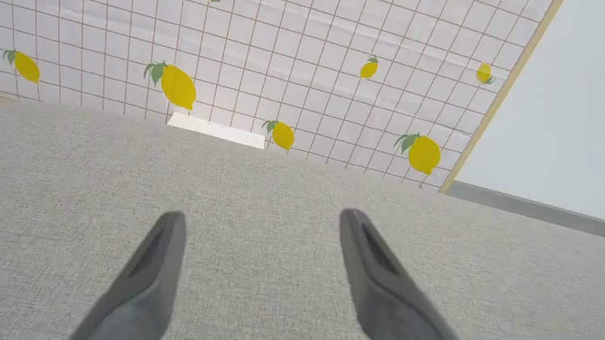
- Find the distance between the spot at (466, 93) and the camera.
- Approx. 34 inches.
- Is the spot at (481, 287) less than 6 inches away from where the picture was taken?
- No.
- Given 10 inches, is the spot at (174, 56) nearer the camera than that?
- No.
- Length of the straight line joining the spot at (590, 170) and the spot at (174, 56)?
- Approx. 44 inches.
- Is the spot at (295, 123) at less than 67 inches from the camera?
- Yes.
- I need to know which is nearer the camera, the spot at (441, 147) or the spot at (590, 170).
- The spot at (441, 147).
- Give me the depth of the spot at (544, 198).
- Approx. 47 inches.
